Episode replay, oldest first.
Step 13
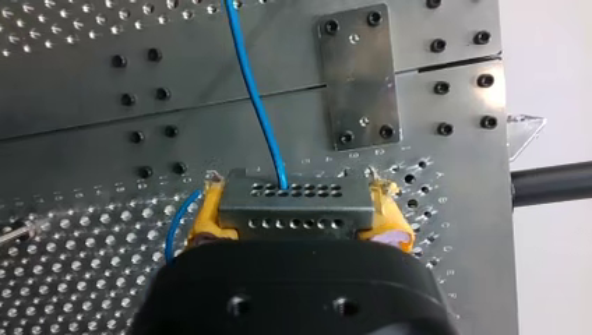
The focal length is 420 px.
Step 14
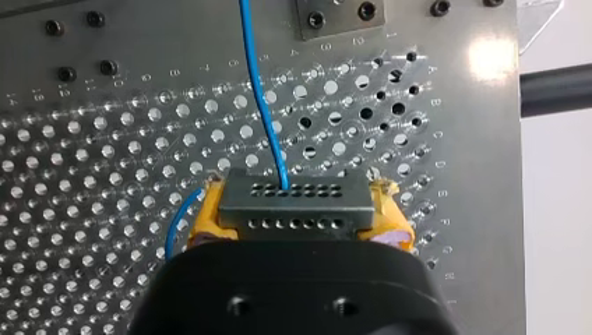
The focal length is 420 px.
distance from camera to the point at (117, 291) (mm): 326
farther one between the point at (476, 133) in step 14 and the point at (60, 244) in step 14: point at (60, 244) in step 14
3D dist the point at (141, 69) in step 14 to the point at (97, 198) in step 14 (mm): 102
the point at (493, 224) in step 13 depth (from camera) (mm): 325
